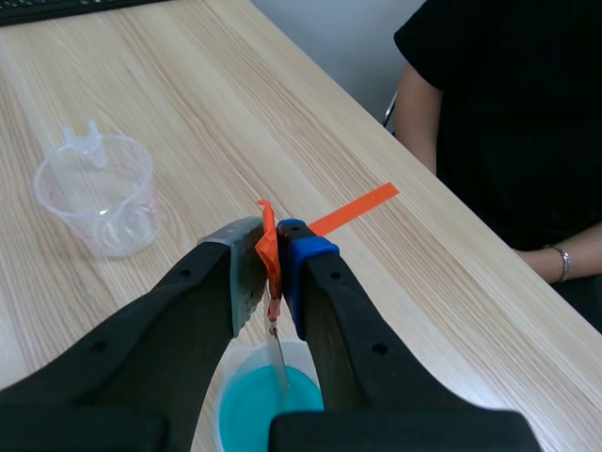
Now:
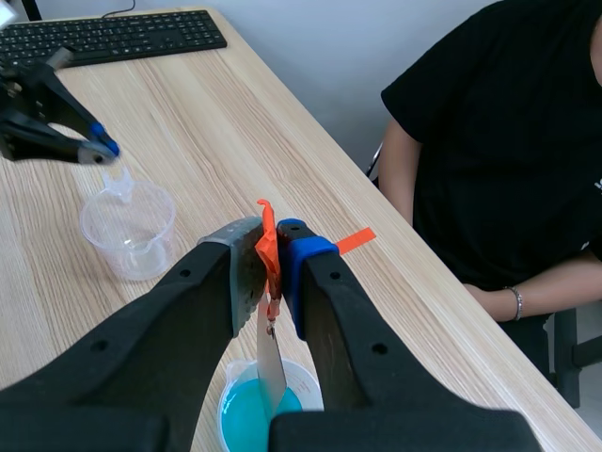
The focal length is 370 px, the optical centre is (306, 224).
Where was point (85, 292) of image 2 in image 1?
[55, 273]
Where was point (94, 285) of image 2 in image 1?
[66, 265]
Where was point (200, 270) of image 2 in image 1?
on the gripper
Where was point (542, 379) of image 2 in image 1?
out of view
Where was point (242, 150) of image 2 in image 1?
[236, 103]
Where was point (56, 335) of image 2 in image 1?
[21, 326]
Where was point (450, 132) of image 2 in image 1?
[476, 71]
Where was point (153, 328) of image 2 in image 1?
on the gripper
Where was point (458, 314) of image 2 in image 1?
[503, 276]
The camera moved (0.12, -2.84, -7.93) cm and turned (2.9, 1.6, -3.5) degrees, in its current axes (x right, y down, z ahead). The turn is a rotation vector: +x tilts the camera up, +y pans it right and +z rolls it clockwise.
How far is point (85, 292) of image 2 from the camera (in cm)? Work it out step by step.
Match in image 1: (55, 273)
Lens distortion: small
Corrected for the turn = (55, 273) rotated by (-2.9, -1.6, 3.5) degrees = (35, 277)
Shift in x = 35 - 85 = -50 px
Pixels from centre = 35 - 306 = -271 px
Depth = (focal length × move right - pixels from centre × move ahead) / shift = (370 × 0.12 - (-271) × (-7.93)) / (-50) = (44.4 - 2149.03) / (-50) = -2104.63 / (-50) = 42.1 cm
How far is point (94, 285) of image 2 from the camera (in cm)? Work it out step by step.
Match in image 1: (66, 265)
Lens distortion: small
Corrected for the turn = (66, 265) rotated by (-2.9, -1.6, 3.5) degrees = (47, 270)
Shift in x = 47 - 94 = -47 px
Pixels from centre = 47 - 306 = -259 px
Depth = (focal length × move right - pixels from centre × move ahead) / shift = (370 × 0.12 - (-259) × (-7.93)) / (-47) = (44.4 - 2053.87) / (-47) = -2009.47 / (-47) = 42.8 cm
